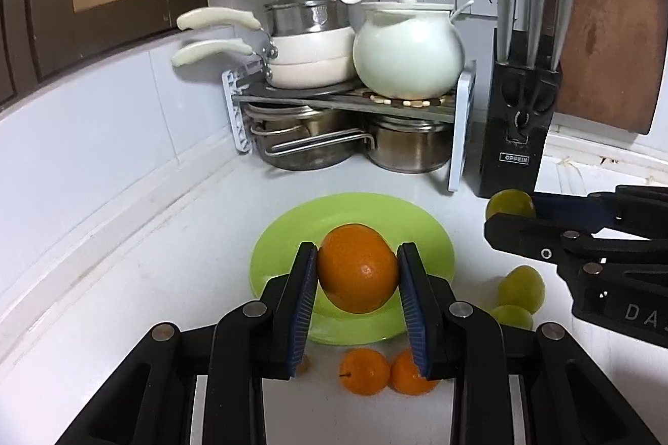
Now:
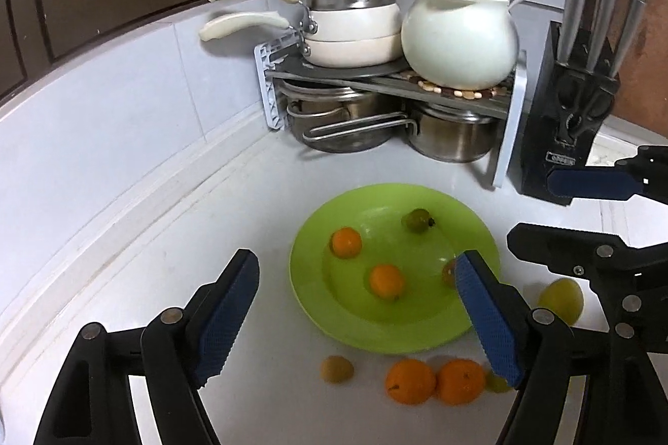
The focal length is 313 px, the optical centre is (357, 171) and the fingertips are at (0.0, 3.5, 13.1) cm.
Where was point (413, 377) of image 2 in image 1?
[364, 364]
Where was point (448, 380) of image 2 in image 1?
[403, 370]
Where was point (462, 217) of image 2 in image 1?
[420, 221]
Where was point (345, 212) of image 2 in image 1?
[306, 218]
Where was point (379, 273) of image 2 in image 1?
[334, 269]
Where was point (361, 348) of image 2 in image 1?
[317, 340]
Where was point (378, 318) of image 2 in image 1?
[337, 312]
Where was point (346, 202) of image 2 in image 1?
[307, 210]
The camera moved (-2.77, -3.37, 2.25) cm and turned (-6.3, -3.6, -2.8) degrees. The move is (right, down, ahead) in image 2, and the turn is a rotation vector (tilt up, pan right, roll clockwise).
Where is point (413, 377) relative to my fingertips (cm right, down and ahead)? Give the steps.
Match in image 1: (364, 364)
Lens distortion: too large to triangulate
Depth by eye ≈ 19.7 cm
Right of the camera ≈ 4.2 cm
Down from the camera ≈ 15.6 cm
Offset = (right, down, depth) - fingertips = (4.2, 15.6, 19.7) - (0.0, 3.5, 13.1) = (4.2, 12.1, 6.6) cm
Between the fingers? no
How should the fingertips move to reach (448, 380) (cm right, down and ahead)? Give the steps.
Match in image 1: (403, 370)
Lens distortion: too large to triangulate
Depth by eye ≈ 19.4 cm
Right of the camera ≈ 7.0 cm
Down from the camera ≈ 16.1 cm
Offset = (right, down, depth) - fingertips = (7.0, 16.1, 19.4) - (0.0, 3.5, 13.1) = (7.0, 12.6, 6.3) cm
Between the fingers? no
